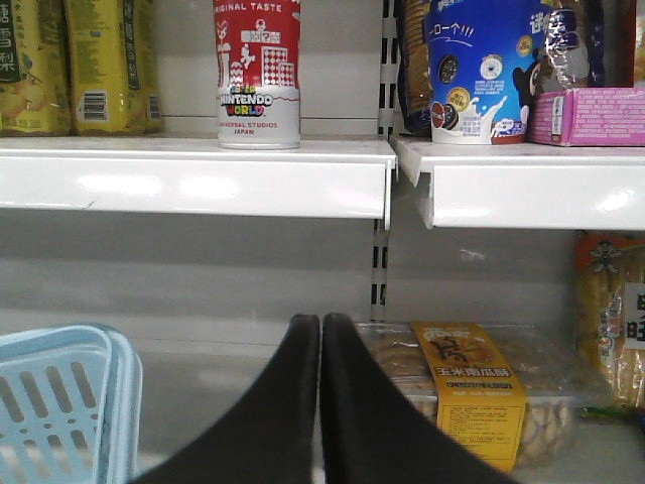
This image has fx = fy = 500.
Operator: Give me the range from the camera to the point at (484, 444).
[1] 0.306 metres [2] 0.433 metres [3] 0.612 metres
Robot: [2]
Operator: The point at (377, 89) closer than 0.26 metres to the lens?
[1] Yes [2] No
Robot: [2]
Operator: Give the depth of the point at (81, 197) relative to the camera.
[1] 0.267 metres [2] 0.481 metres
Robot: [1]
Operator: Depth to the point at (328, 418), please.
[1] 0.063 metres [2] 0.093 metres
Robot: [2]
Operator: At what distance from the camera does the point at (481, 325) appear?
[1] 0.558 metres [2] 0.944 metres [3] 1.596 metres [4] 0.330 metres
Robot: [1]
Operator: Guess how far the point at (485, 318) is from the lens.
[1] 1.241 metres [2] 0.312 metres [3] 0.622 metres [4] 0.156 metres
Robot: [3]
